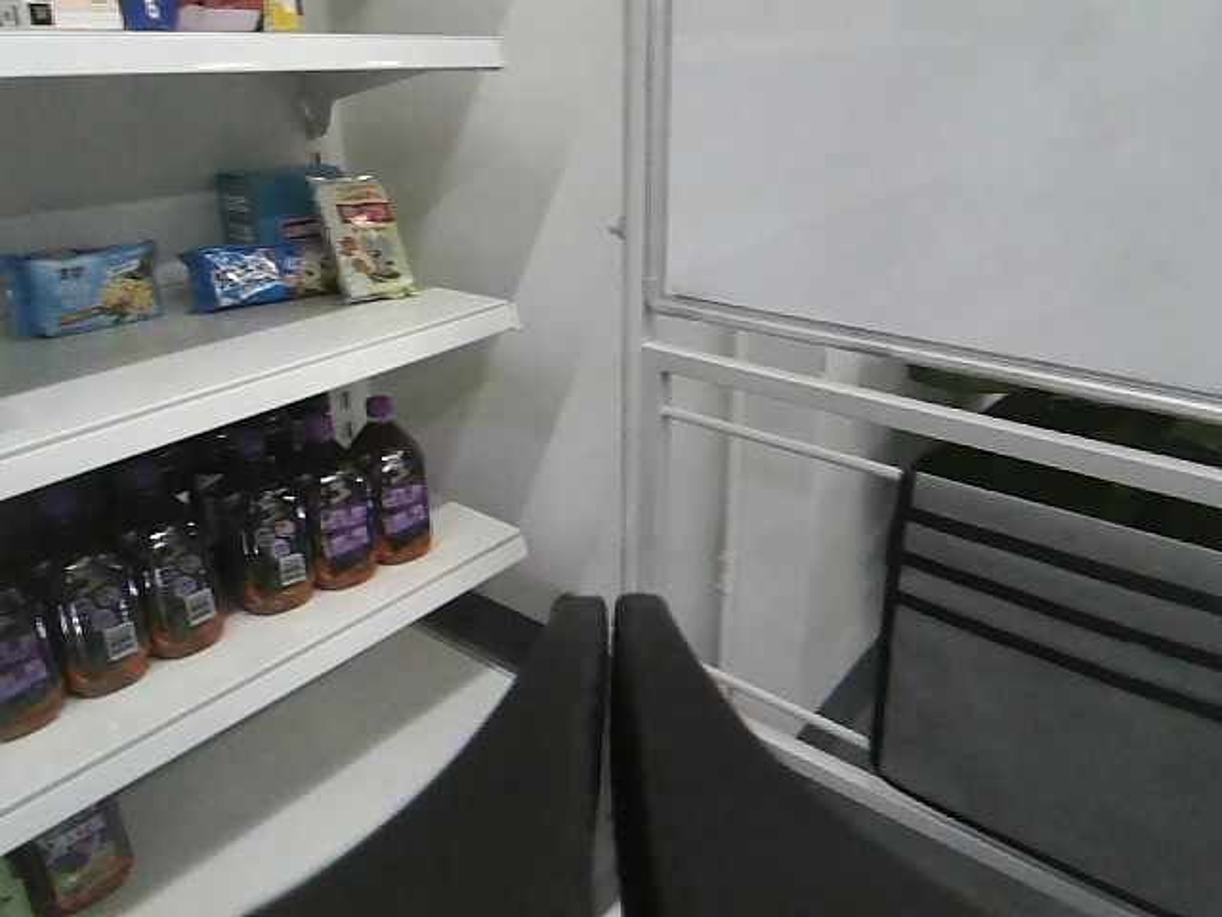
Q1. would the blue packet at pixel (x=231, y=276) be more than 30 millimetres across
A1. yep

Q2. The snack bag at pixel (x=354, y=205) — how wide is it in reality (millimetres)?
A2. Just about 86 millimetres.

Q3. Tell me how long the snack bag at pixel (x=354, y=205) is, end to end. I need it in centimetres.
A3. Roughly 15.2 centimetres.

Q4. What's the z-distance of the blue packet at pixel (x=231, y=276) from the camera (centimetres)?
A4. It's 109.3 centimetres away.

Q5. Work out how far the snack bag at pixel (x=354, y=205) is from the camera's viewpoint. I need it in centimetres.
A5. Maybe 113.0 centimetres.

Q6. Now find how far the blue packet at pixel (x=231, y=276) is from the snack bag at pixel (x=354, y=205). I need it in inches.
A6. Estimated: 6.4 inches.

